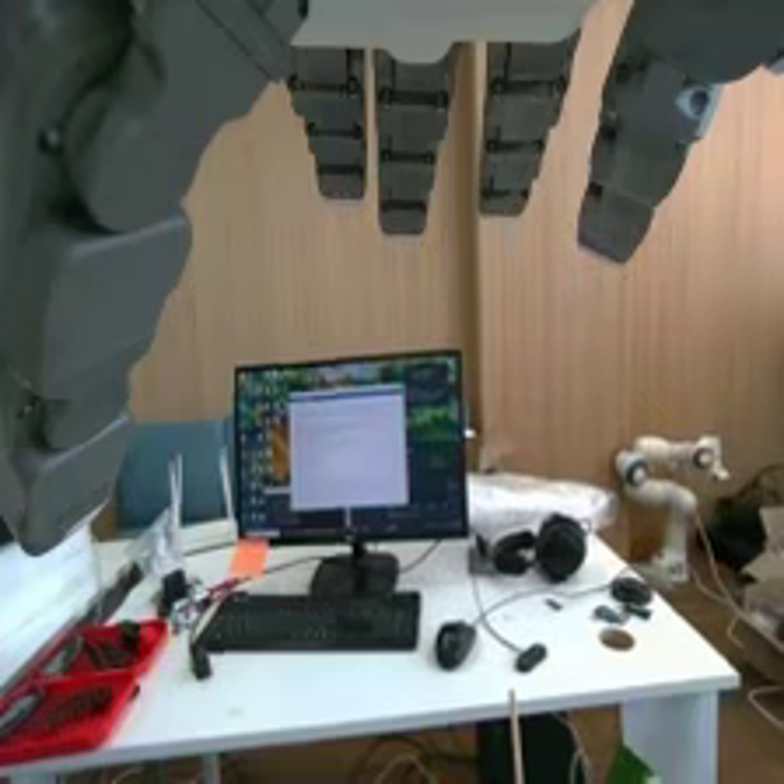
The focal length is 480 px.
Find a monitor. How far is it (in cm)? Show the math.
Pixel: (358, 453)
Endpoints: (235, 481), (462, 467)
Span in the image = √((462 − 235)² + (481 − 467)²) = 227 px
Physical span ≈ 53.5 cm
Distance from the camera = focal length × physical span / span in the image = 480 × 53.5 / 227 = 113.1 cm
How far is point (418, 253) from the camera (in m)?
2.78
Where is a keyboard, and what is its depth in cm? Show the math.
Pixel: (243, 621)
Endpoints: (211, 621), (418, 621)
Span in the image = 418 − 211 = 207 px
Physical span ≈ 43.1 cm
Distance from the camera = focal length × physical span / span in the image = 480 × 43.1 / 207 = 99.9 cm
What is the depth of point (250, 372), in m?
1.14
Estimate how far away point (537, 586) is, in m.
1.06
